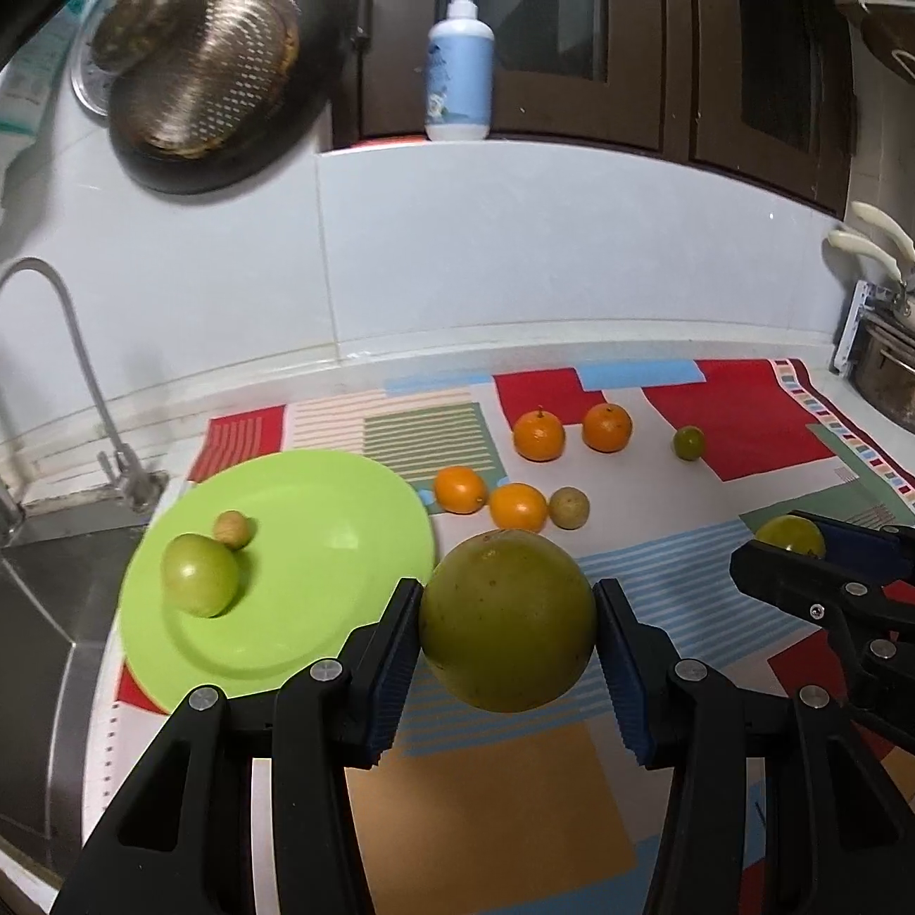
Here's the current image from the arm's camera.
Operator: Which is horizontally closer to the image's right edge, the small tan fruit at (233, 528) or the large green fruit at (507, 620)? Format: JSON
Robot: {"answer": "the large green fruit"}
Operator: If the gripper were directly over the green apple but should be over the large green fruit at (507, 620), which way should it shift to correct the error, right or left? Format: JSON
Robot: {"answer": "right"}
Operator: Would turning the camera left reduce the error in centring the green apple? Format: JSON
Robot: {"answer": "yes"}
